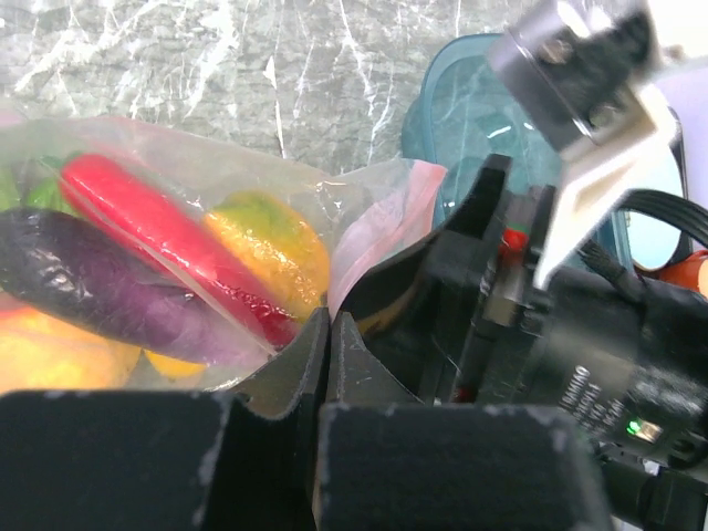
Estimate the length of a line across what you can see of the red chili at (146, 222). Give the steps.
Physical size ≈ 13.4 cm
Edges: (64, 167), (291, 319)
Size in the image = √((291 − 64)² + (319 − 167)²) = 273 px
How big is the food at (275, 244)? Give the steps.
Physical size ≈ 7.5 cm
Edges: (229, 196), (322, 293)
Size in the image = √((322 − 229)² + (293 − 196)²) = 134 px
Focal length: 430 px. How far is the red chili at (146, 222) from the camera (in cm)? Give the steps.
Distance from the camera = focal length × physical size / size in the image = 430 × 13.4 / 273 = 21.1 cm
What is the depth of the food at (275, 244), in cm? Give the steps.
Distance from the camera = focal length × physical size / size in the image = 430 × 7.5 / 134 = 24.1 cm
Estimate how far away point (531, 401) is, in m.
0.142
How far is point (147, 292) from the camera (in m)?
0.212
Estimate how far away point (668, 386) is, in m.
0.129
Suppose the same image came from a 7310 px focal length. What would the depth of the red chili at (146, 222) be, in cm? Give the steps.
Distance from the camera = focal length × physical size / size in the image = 7310 × 13.4 / 273 = 358.8 cm
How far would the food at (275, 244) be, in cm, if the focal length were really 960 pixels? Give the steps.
Distance from the camera = focal length × physical size / size in the image = 960 × 7.5 / 134 = 53.7 cm
